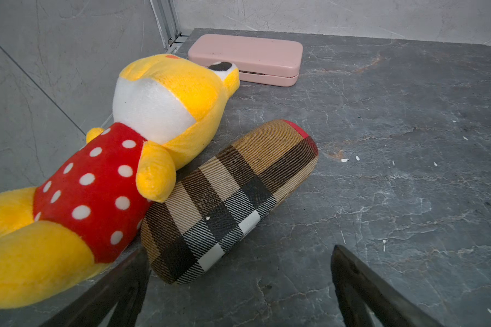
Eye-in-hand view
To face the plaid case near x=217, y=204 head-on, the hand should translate 0.016 meters left and 0.002 meters up.
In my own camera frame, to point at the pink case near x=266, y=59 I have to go up.
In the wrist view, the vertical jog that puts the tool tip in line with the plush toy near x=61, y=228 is 0.013 meters up.
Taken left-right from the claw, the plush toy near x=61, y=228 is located 0.094 meters left.
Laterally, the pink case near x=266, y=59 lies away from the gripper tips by 0.036 meters right.
